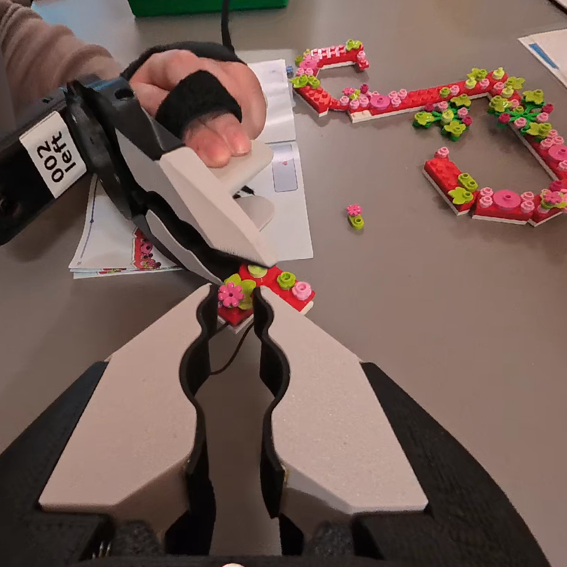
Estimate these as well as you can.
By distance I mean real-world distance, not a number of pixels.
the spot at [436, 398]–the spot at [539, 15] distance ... 0.419 metres
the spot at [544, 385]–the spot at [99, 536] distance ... 0.233 metres
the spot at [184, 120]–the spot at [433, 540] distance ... 0.179 metres
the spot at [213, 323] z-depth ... 0.124 metres
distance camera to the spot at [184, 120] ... 0.179 metres
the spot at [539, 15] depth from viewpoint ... 0.435 metres
